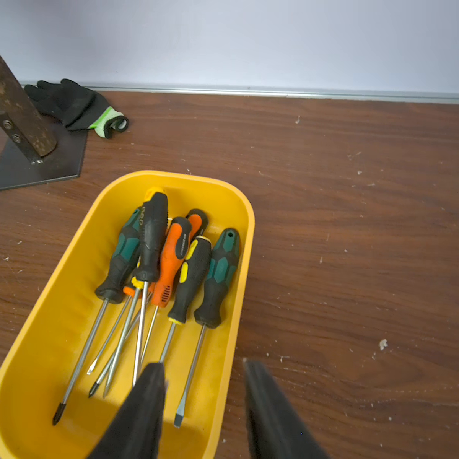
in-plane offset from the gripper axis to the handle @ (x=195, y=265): Right by 1 millimetre, down by 56 millimetres
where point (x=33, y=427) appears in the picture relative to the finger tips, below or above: Below
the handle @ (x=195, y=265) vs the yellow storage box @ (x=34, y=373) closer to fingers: The handle
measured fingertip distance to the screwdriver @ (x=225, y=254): 177 millimetres
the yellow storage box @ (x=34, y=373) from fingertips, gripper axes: Left by 134 millimetres, down by 107 millimetres, forward by 78 millimetres
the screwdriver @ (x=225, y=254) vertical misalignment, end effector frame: Down by 51 millimetres
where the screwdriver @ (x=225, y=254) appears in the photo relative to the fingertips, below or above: Above
